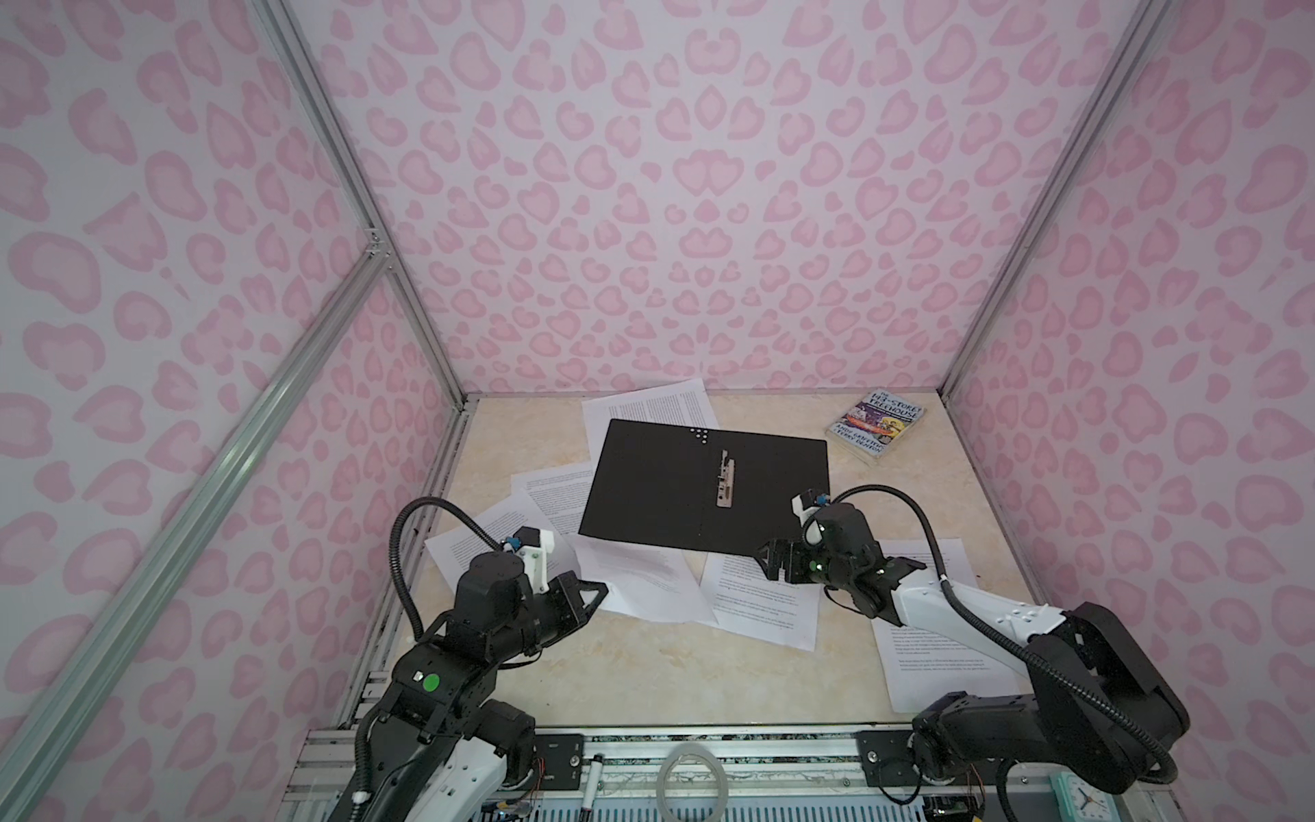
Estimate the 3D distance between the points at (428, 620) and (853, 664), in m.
0.730
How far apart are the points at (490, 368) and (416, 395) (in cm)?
17.4
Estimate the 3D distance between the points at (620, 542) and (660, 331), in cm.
46.8
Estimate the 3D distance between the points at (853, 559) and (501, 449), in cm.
78.7
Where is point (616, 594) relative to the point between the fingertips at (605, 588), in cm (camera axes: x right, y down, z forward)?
1.4, 1.0, 0.2
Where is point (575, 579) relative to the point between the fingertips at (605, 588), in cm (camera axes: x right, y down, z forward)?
-2.7, -3.3, -7.7
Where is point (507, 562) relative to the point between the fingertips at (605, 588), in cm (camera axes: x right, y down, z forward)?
-8.4, -7.5, -16.1
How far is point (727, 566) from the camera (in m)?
0.951
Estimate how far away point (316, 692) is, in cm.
79.7
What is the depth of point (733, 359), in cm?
120.2
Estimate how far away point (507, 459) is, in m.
1.131
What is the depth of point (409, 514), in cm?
55.3
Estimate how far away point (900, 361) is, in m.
1.210
